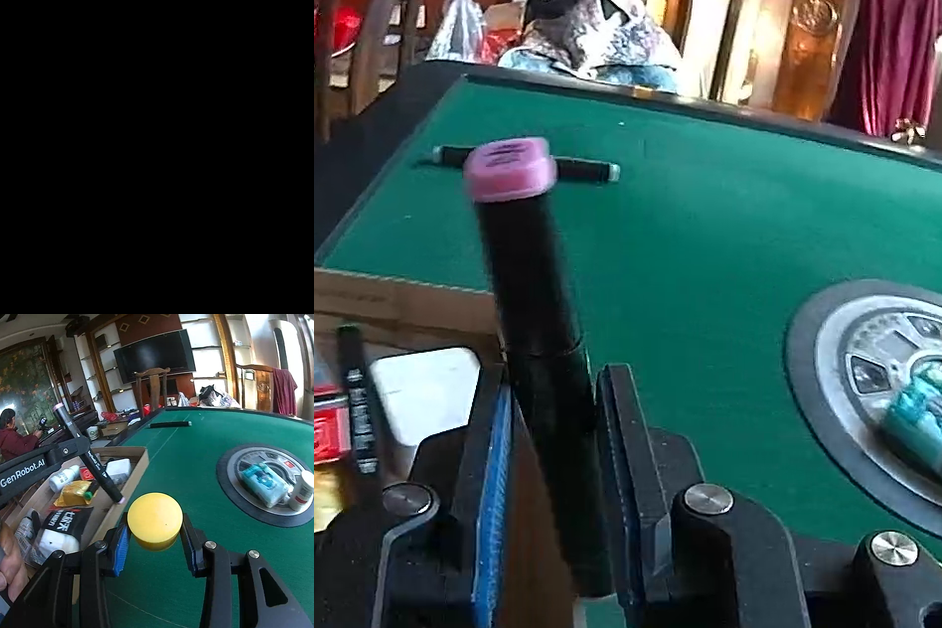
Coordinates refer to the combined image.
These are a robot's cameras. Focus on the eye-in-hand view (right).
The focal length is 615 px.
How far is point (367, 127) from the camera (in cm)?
52.7
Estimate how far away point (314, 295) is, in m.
0.281
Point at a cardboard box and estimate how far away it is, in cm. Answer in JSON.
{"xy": [320, 287], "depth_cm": 27.9}
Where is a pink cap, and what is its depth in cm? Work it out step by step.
Location: (513, 171)
Edges: (465, 176), (554, 164)
Size in the image = √((554 - 465)² + (176 - 164)²) = 90 px
True size ≈ 1.4 cm
Distance from the camera = focal length · true size / size in the image = 615 · 1.4 / 90 = 9.6 cm
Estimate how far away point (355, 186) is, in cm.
43.5
